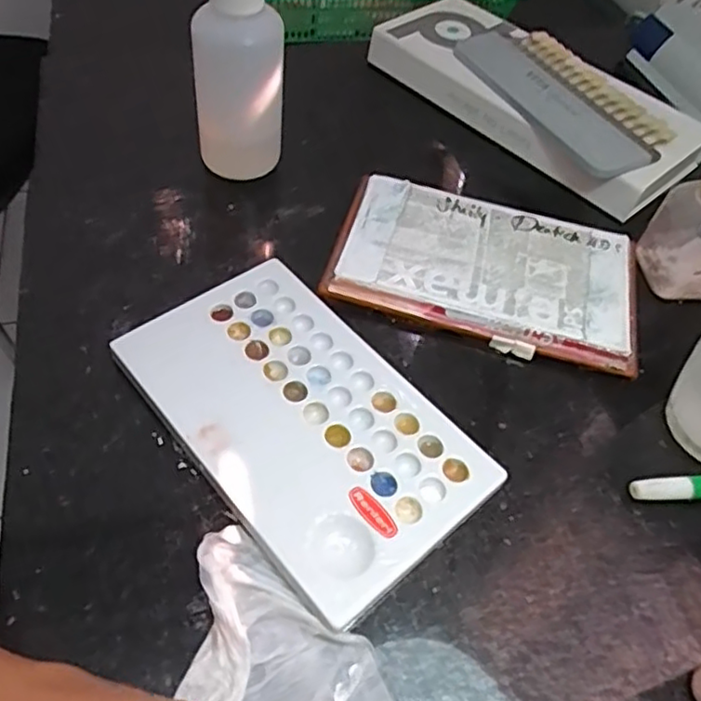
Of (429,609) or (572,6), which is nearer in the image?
(429,609)

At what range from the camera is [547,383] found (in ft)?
1.019

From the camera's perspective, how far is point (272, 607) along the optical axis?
0.230 meters

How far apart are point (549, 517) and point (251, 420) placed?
12.7 cm

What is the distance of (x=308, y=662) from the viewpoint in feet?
0.741

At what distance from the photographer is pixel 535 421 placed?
298 mm

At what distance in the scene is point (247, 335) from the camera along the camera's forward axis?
29.5 centimetres

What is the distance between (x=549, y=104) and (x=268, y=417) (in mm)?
270

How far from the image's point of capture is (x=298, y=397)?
0.917 feet

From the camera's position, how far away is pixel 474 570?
0.254 metres

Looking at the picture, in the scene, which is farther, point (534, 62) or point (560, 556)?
point (534, 62)

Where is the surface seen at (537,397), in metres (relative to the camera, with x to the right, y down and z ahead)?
(0.085, 0.021, 0.305)

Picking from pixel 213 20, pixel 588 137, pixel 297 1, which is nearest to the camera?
pixel 213 20

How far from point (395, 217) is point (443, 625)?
0.663ft

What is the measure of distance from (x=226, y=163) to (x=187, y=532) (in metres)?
0.206

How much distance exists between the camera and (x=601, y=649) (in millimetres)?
241

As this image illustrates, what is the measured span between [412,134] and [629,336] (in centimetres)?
19.5

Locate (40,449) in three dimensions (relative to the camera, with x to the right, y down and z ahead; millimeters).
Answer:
(-126, 40, 256)

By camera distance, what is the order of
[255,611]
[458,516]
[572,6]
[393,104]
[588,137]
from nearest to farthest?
1. [255,611]
2. [458,516]
3. [588,137]
4. [393,104]
5. [572,6]

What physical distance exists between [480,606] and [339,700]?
61mm

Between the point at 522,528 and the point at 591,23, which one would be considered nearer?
the point at 522,528

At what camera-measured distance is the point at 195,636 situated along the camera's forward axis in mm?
227

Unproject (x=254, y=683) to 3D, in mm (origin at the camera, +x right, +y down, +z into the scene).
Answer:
(-33, 112, 219)
